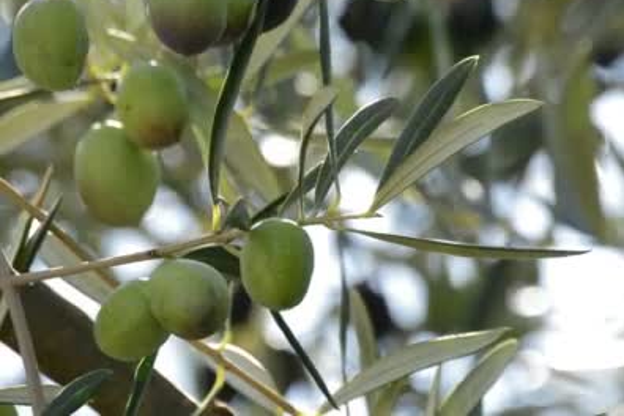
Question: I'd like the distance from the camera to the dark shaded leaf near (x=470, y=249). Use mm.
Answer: About 658 mm from the camera.

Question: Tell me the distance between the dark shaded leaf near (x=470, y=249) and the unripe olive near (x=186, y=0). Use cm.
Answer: The distance is about 8.2 cm.

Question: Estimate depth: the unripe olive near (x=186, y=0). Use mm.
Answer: It's 635 mm away.

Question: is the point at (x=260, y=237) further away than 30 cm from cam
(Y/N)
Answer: Y

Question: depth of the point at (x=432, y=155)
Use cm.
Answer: Close to 68.5 cm.

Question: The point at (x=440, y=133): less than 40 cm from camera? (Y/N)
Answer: N

